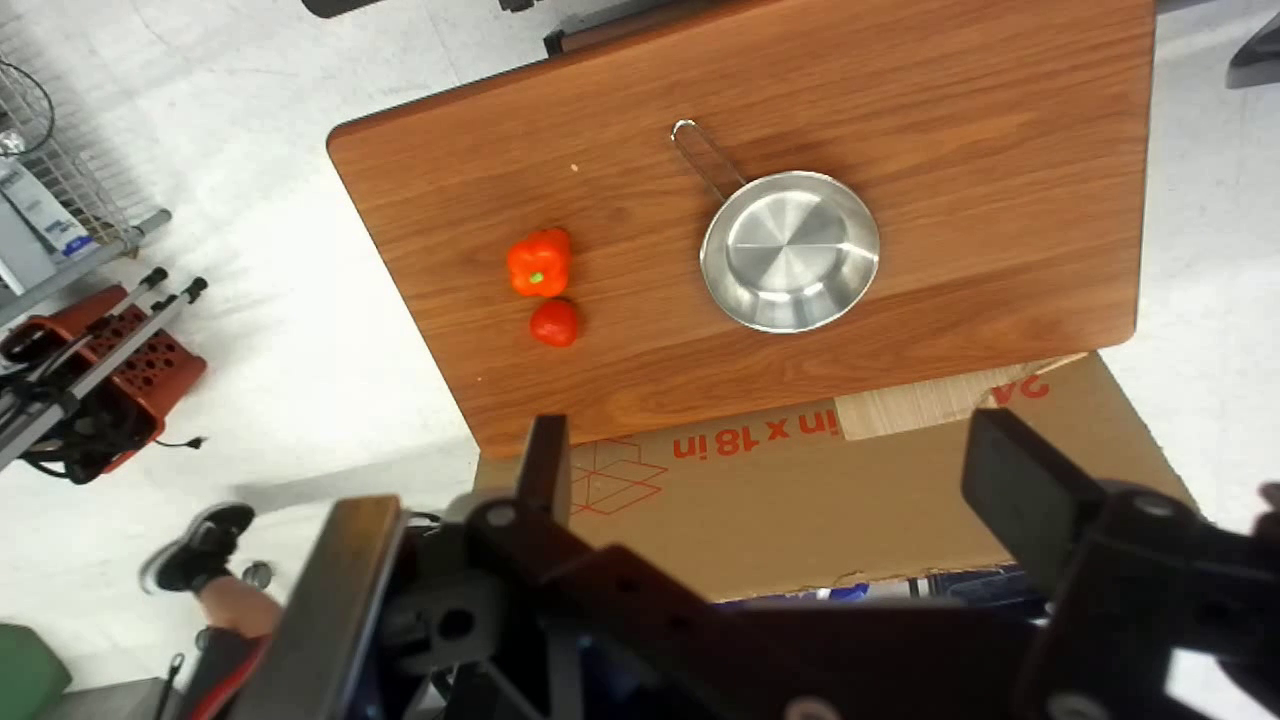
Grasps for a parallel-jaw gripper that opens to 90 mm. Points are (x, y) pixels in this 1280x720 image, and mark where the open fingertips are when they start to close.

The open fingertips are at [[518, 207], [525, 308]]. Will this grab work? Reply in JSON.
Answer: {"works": true}

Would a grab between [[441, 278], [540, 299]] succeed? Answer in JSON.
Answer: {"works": false, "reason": "slips"}

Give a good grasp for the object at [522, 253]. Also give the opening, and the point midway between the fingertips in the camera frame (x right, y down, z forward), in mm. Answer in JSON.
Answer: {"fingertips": [[500, 258], [583, 260]], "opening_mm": 66, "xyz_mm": [-76, -78, 573]}

